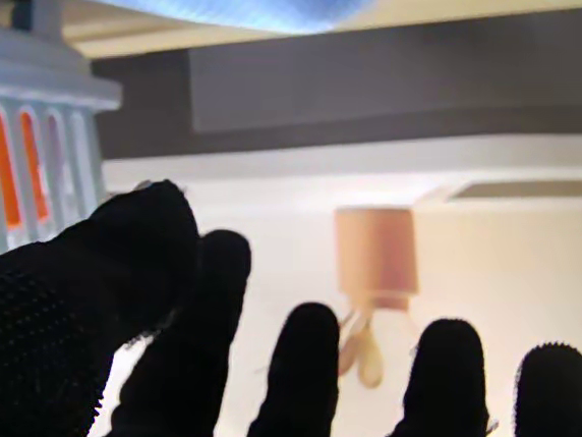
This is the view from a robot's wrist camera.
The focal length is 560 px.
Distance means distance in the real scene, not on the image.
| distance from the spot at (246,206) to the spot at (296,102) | 11 centimetres |
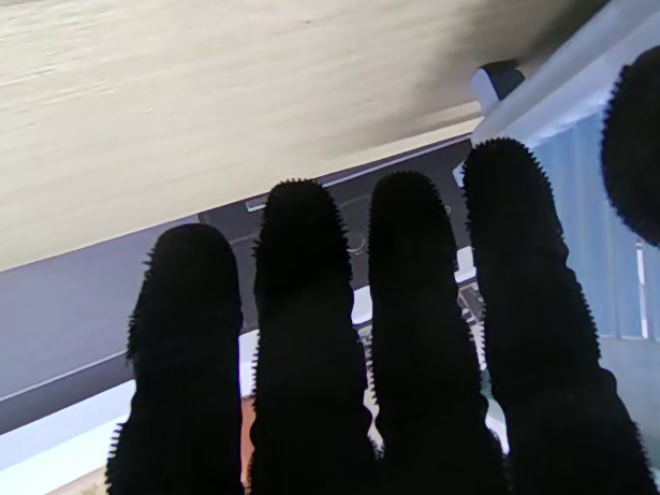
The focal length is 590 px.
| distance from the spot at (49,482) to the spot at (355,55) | 45 centimetres |
